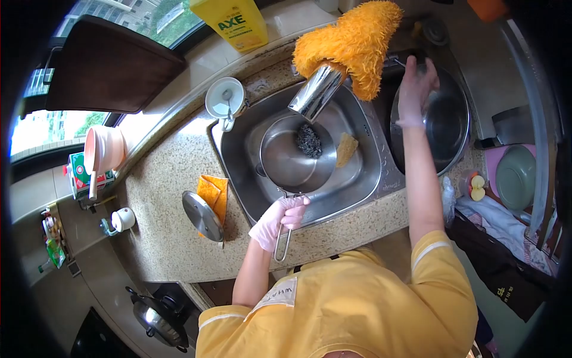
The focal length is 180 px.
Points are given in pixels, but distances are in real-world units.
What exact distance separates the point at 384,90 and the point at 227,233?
27.80 inches

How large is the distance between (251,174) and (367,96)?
0.551 meters

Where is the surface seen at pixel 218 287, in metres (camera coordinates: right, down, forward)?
(-0.387, 0.555, 0.822)

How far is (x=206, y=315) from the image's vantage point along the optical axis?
27.1 centimetres

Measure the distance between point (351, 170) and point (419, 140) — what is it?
1.215 ft

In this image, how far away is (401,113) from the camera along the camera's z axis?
0.903 feet

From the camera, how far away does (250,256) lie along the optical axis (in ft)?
1.225

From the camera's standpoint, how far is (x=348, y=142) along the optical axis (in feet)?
1.878

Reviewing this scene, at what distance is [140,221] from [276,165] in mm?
692

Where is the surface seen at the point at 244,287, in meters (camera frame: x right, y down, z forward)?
(-0.099, 0.226, 0.348)

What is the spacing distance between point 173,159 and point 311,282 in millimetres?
542

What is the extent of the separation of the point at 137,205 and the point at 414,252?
0.960 m

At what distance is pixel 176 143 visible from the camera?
1.623 feet

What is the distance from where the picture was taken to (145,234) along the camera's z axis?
628 millimetres

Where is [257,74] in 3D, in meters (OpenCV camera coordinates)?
(-0.088, -0.295, 0.421)

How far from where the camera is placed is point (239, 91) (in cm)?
40.2

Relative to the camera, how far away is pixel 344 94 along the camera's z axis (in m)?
0.553

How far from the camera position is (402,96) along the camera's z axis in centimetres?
26.0
